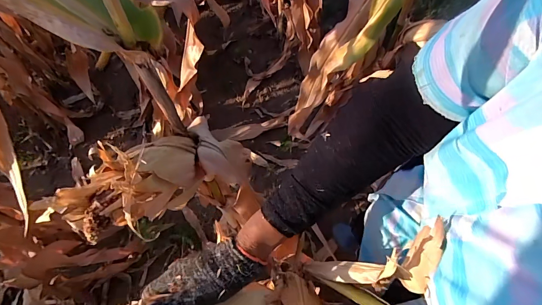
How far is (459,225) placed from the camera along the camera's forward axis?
0.879ft

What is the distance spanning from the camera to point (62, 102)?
177.2 centimetres

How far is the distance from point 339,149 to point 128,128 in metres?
1.54

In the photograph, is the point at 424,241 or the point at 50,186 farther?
the point at 50,186

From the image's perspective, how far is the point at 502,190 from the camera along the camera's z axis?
23.0 centimetres

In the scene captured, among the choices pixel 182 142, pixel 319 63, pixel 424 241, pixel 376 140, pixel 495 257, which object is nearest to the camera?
pixel 495 257

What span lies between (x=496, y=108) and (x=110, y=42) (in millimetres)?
359

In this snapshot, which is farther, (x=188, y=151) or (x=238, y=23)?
(x=238, y=23)

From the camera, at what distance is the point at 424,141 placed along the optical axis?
1.021 feet

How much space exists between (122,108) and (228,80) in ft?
1.94

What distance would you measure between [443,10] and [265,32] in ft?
3.26

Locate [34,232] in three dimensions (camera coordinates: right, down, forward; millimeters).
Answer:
(-780, 264, 1039)

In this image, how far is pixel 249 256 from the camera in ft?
1.12

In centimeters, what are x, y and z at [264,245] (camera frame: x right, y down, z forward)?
(-0.7, 10.3, 35.1)

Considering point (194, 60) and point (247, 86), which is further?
point (247, 86)

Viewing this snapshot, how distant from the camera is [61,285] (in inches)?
41.83

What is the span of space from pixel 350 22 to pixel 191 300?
0.99 metres

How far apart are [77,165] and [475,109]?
1739 millimetres

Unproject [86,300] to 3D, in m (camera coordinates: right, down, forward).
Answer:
(-0.709, 0.568, 1.211)

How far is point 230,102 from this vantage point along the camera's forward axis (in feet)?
5.59

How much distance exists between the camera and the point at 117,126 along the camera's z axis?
1.65m

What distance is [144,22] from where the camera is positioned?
372mm

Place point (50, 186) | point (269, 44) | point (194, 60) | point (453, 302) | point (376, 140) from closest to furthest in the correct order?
1. point (453, 302)
2. point (376, 140)
3. point (194, 60)
4. point (50, 186)
5. point (269, 44)
